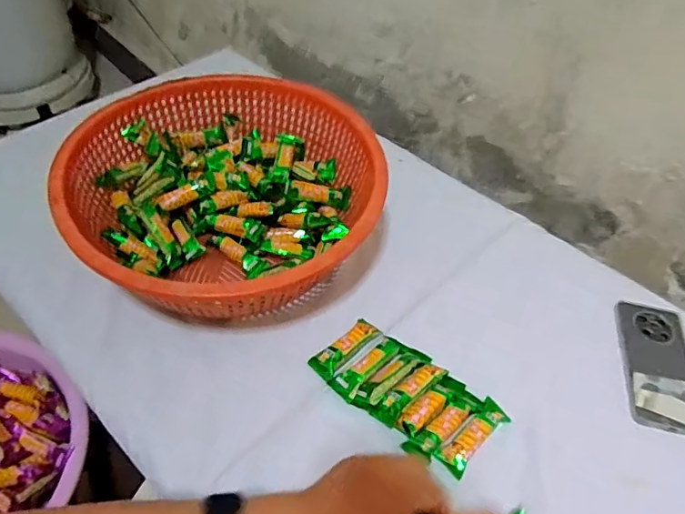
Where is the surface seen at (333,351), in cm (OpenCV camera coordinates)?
(-1.0, 10.3, 55.3)

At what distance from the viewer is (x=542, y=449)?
1.714 ft

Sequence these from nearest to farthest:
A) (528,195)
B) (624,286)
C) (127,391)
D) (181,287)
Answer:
(181,287) → (127,391) → (624,286) → (528,195)

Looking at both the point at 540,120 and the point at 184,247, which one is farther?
the point at 540,120

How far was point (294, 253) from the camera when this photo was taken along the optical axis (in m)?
0.64

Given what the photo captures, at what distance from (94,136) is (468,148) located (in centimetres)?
63.5

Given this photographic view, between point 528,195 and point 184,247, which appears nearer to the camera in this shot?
point 184,247

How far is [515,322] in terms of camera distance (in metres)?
0.63

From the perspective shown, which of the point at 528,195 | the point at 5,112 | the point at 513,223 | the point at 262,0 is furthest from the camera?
the point at 5,112

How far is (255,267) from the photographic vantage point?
2.032ft

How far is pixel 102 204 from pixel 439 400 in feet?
1.50

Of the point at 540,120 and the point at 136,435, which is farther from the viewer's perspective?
the point at 540,120

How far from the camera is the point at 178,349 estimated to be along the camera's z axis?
1.794ft

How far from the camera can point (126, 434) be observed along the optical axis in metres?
0.50

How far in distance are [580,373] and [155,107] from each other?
61.6 centimetres

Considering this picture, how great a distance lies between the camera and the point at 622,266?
0.86 metres

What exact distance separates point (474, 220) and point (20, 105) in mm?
1381

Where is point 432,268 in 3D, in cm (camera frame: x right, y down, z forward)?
(11.4, 1.5, 66.0)

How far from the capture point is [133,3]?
1337 millimetres

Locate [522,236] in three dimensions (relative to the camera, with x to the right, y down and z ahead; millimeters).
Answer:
(245, -28, 714)

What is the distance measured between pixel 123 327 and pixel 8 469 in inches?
8.35

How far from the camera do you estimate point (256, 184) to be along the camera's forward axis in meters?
0.66

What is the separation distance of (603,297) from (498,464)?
0.27 m
